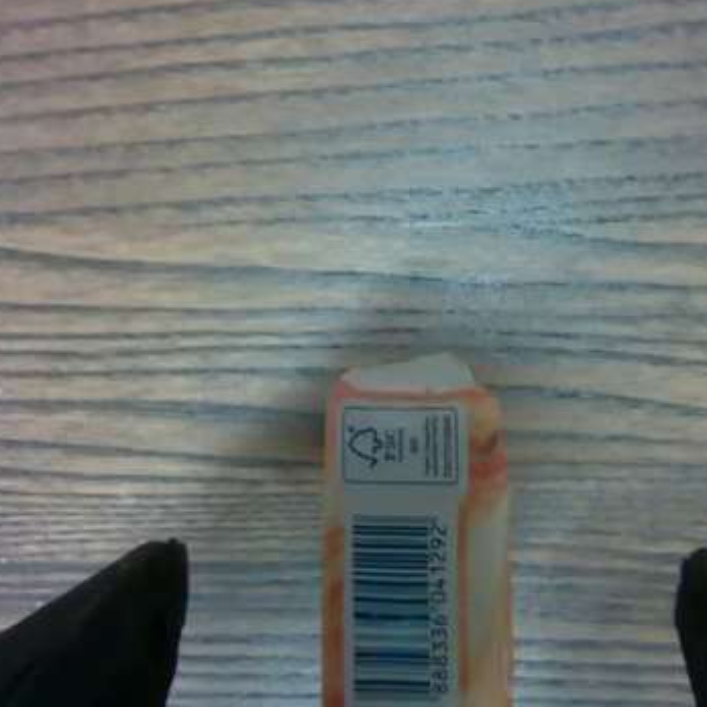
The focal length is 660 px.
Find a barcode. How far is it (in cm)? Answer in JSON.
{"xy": [394, 540], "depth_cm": 9.1}
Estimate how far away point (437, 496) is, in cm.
9.1
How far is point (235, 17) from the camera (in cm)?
14.8
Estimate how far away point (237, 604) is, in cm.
14.2
